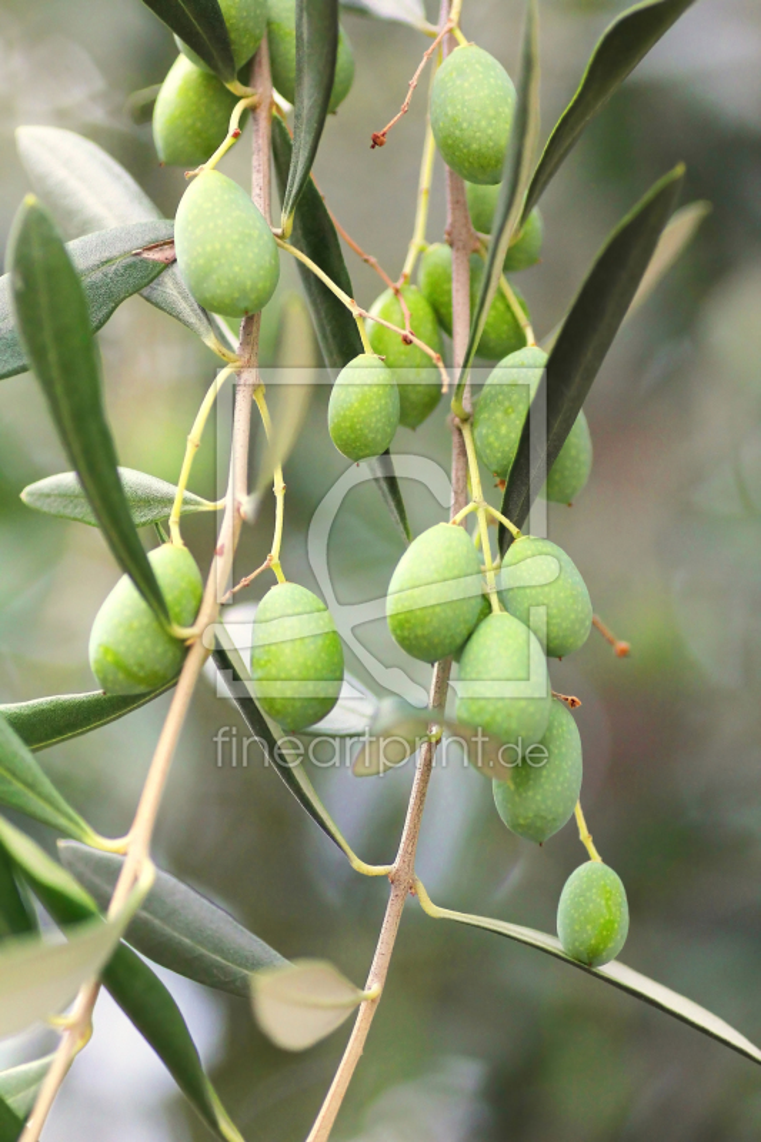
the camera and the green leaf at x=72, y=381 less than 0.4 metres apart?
Yes.
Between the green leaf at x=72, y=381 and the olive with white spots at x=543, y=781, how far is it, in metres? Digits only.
0.092
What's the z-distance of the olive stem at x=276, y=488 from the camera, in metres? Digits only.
0.235
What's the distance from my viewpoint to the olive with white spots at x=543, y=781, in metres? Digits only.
0.234
